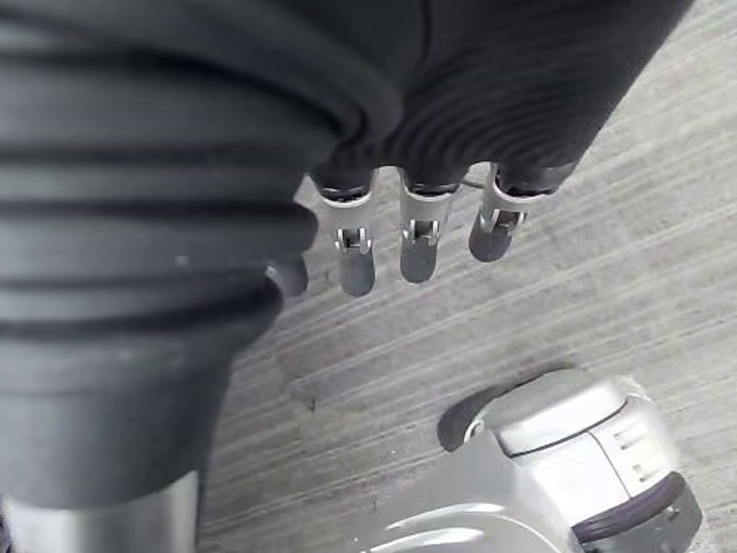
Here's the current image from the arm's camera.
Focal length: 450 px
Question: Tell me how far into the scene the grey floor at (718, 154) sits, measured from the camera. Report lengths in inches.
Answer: About 21.5 inches

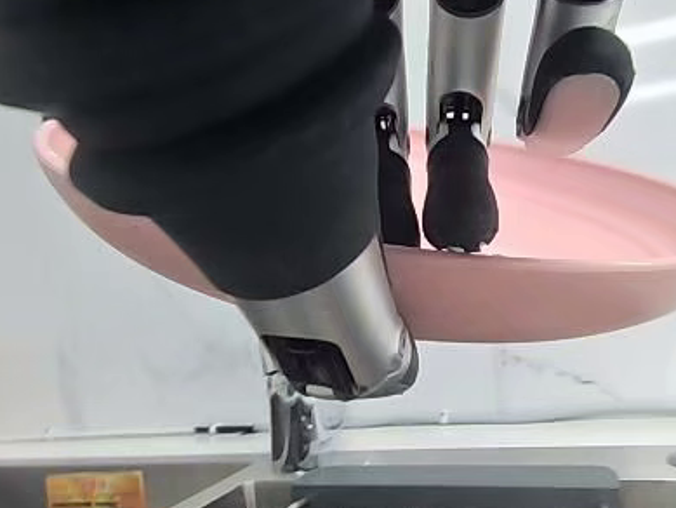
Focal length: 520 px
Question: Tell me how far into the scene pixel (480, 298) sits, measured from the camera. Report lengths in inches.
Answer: About 3.7 inches

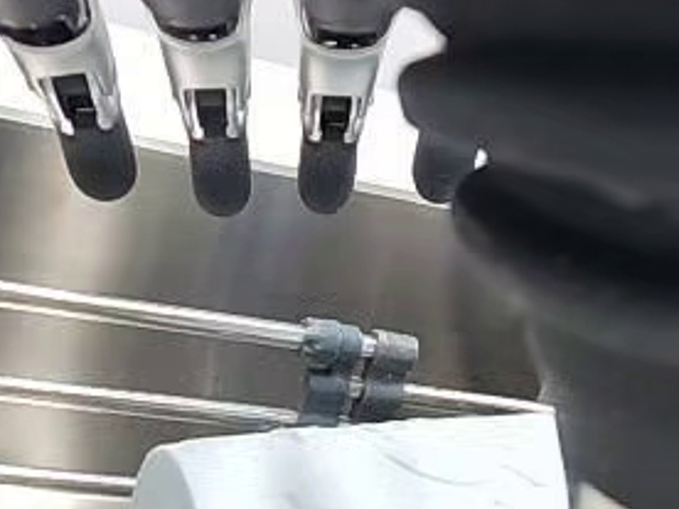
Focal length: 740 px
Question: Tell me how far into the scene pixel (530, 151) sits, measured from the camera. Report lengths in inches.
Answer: About 2.4 inches

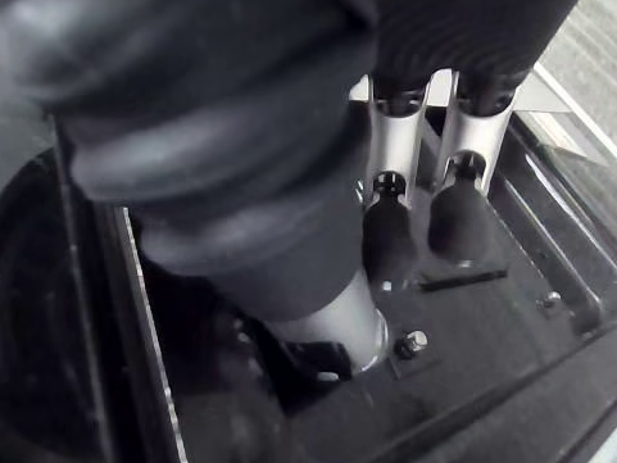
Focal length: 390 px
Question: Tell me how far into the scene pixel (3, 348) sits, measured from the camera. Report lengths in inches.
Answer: About 2.4 inches

